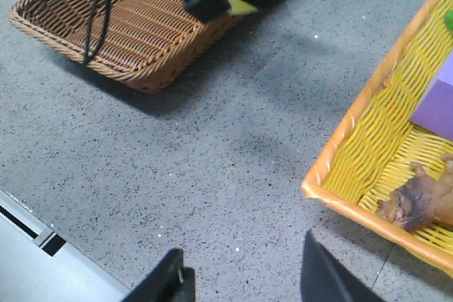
**What is the lateral distance, with direction, from the gripper tips to the brown toy? No need to be exact.**
0.14 m to the right.

**Relative to my fingertips, how far to the side is the purple block? No need to be exact.**
0.18 m to the right.

**Lateral offset direction of the yellow basket at pixel [363, 161] relative to the TCP: left or right?**
Right.

**How far is it, along the gripper's heading, from the fingertips to the purple block? No need to be exact.**
About 0.23 m.

**Along the approach direction, how far is the brown toy past the fingertips? No need to be exact.**
About 0.16 m.

